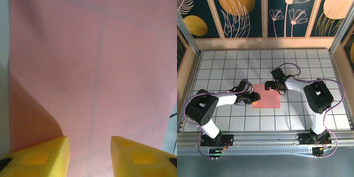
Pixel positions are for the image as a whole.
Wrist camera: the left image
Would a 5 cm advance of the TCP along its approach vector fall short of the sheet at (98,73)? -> no
